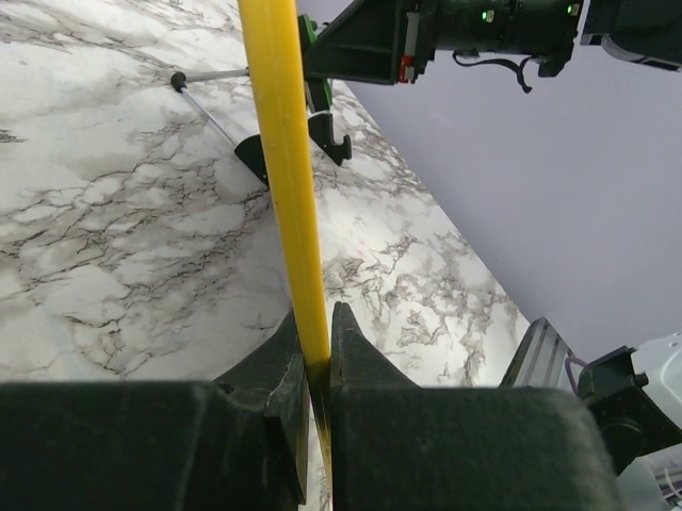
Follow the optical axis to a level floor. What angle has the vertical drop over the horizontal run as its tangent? 34°
